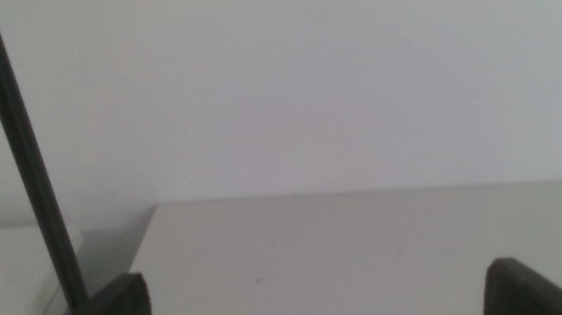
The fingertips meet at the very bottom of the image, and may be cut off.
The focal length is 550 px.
- Compared with the jaws, is the thin dark rod located at x=18, y=129 on the left or the right? Reply in plain English.
- I'm going with left.
- The thin dark rod located at x=18, y=129: still ahead of the fingertips after they advance 7 inches in the direction they face? (yes/no)
- Yes
